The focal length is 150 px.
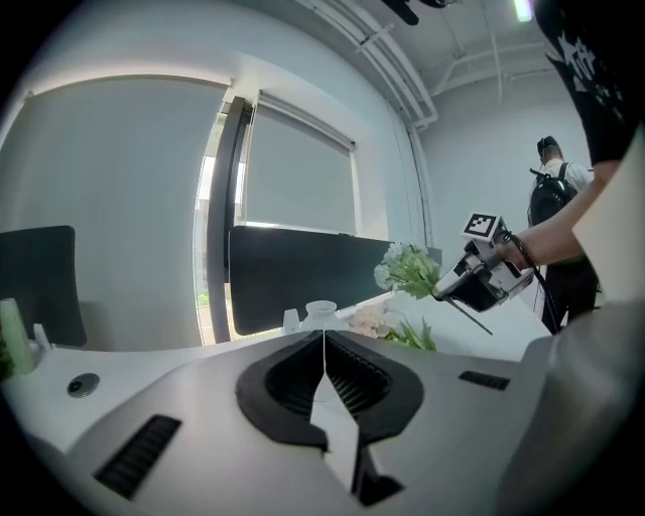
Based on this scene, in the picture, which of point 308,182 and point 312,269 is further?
point 308,182

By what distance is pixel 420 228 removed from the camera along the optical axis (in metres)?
1.393

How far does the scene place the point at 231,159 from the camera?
1.694 feet

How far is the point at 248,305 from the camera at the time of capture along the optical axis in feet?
0.961

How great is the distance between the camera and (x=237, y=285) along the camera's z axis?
0.919 ft

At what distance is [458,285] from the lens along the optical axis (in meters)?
0.216

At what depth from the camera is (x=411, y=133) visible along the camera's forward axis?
1483mm

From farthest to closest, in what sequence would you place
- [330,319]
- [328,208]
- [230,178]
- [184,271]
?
[328,208] → [230,178] → [184,271] → [330,319]

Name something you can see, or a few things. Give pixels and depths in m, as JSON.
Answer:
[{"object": "vase", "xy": [320, 314], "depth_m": 0.168}]

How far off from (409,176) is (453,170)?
0.818 meters

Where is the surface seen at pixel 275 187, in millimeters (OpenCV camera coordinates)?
(-193, -293, 589)

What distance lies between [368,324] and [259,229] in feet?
0.897

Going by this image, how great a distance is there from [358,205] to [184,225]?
89.8 centimetres

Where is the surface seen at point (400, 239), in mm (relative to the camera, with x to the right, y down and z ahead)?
(529, -124, 954)

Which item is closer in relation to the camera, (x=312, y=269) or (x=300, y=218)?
(x=312, y=269)

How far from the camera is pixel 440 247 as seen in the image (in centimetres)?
157.6

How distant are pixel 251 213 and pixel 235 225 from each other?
3.80 inches

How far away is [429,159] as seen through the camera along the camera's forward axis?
1.556 metres
